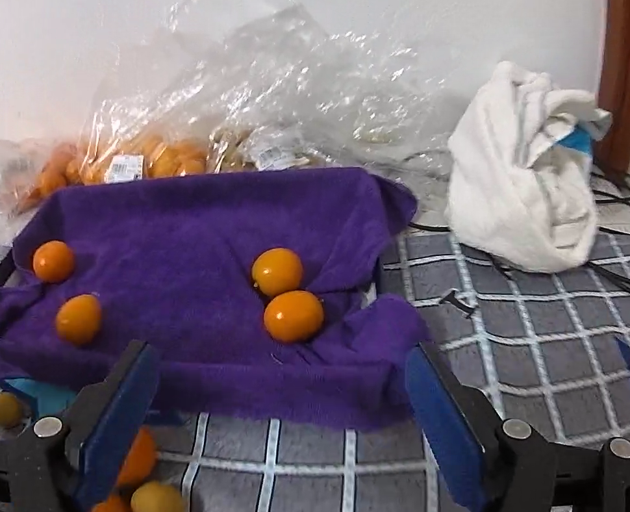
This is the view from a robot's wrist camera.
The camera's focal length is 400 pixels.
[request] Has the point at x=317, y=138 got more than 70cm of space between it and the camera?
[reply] Nope.
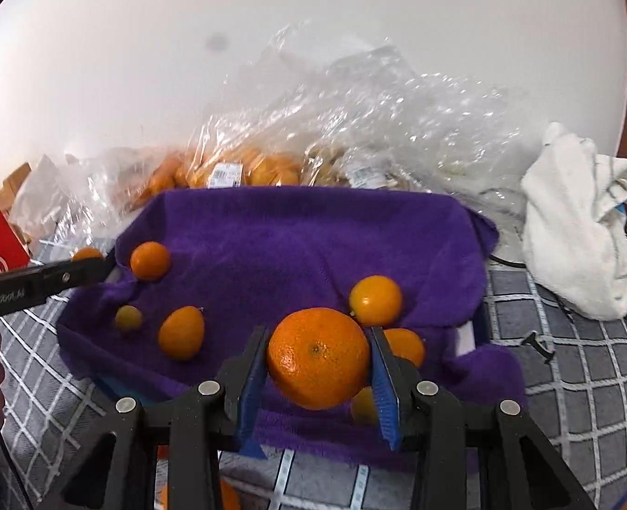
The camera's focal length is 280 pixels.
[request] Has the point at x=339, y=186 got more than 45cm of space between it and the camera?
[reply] Nope.
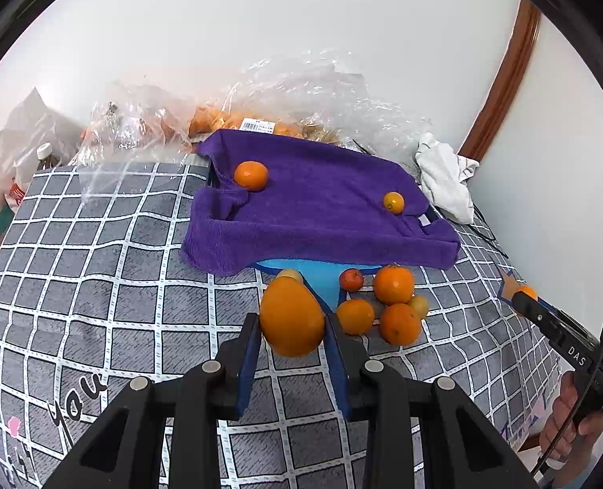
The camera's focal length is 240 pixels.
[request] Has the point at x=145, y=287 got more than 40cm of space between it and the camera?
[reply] Nope.
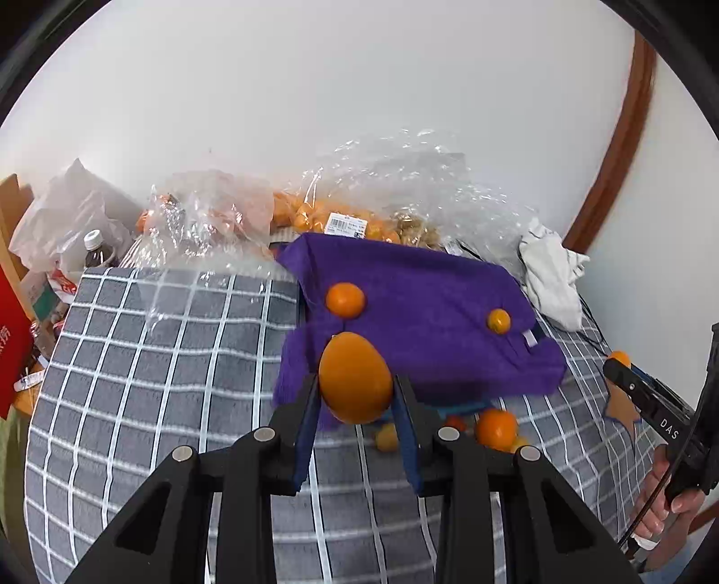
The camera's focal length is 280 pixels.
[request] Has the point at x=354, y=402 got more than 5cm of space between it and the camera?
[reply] Yep.
